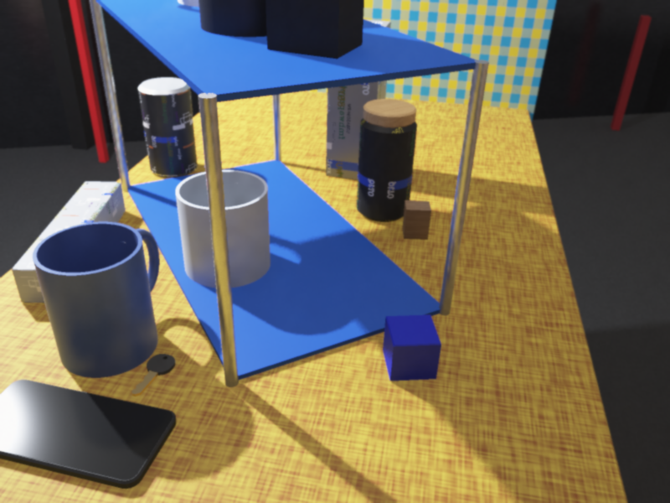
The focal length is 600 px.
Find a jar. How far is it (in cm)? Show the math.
Pixel: (385, 158)
Edge pixels: (383, 221), (390, 98)
Size in the image = sqrt((390 - 383)**2 + (221 - 98)**2) = 123 px
True size ~ 14.5 cm
Distance = focal length * true size / size in the image = 600 * 14.5 / 123 = 70.7 cm
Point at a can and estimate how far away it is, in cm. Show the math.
Pixel: (168, 127)
Edge pixels: (162, 78), (176, 176)
Size in the image = sqrt((176 - 162)**2 + (176 - 78)**2) = 99 px
True size ~ 13.0 cm
Distance = focal length * true size / size in the image = 600 * 13.0 / 99 = 78.8 cm
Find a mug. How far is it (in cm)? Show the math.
Pixel: (100, 301)
Edge pixels: (87, 223), (127, 370)
Size in the image = sqrt((127 - 87)**2 + (370 - 223)**2) = 152 px
True size ~ 12.9 cm
Distance = focal length * true size / size in the image = 600 * 12.9 / 152 = 50.9 cm
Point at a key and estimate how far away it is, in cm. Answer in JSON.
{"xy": [155, 370], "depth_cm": 50.6}
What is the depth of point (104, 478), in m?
0.410
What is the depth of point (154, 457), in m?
0.430
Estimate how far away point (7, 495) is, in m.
0.405
